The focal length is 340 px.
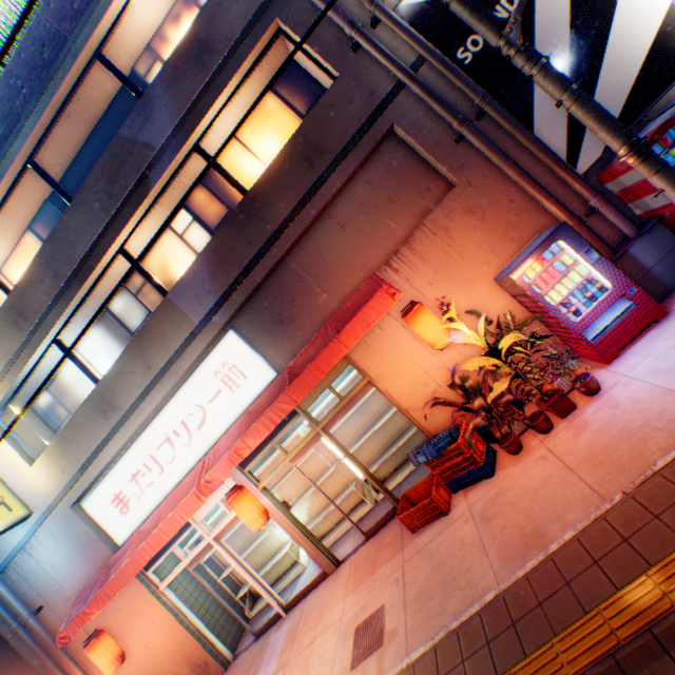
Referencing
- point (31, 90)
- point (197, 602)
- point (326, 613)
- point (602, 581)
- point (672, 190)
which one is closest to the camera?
point (602, 581)

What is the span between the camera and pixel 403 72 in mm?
5781

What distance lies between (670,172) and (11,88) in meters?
12.0

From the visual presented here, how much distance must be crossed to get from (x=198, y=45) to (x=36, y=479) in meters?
10.5

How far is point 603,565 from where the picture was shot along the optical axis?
10.3ft

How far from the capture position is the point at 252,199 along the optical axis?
22.2ft

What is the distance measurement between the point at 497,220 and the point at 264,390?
5702 mm

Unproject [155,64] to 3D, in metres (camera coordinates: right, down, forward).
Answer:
(-4.25, -6.37, 7.89)

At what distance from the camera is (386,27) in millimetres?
6094

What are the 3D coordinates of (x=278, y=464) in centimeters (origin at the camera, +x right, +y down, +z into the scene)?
(-129, 280, 744)

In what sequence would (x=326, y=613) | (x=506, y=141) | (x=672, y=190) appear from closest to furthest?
(x=672, y=190)
(x=506, y=141)
(x=326, y=613)

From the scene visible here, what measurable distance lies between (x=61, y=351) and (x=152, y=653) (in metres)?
7.78

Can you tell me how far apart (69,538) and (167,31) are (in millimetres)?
12305

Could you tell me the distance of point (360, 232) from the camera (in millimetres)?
6785

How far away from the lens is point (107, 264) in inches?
300

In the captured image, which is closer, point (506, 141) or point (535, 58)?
point (535, 58)

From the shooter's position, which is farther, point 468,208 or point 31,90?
point 31,90

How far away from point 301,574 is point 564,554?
731cm

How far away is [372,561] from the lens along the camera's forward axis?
6.43 metres

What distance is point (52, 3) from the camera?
7086 millimetres

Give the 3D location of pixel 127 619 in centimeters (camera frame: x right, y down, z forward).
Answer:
(-515, 691, 827)

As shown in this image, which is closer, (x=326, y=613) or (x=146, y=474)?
(x=326, y=613)

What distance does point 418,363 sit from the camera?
21.6 feet
